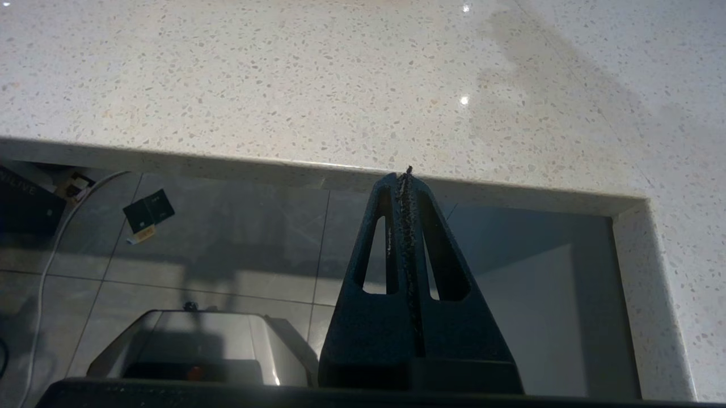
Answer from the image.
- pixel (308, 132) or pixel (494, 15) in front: pixel (308, 132)
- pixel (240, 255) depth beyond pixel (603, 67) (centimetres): 78
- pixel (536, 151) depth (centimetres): 25
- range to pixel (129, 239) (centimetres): 106
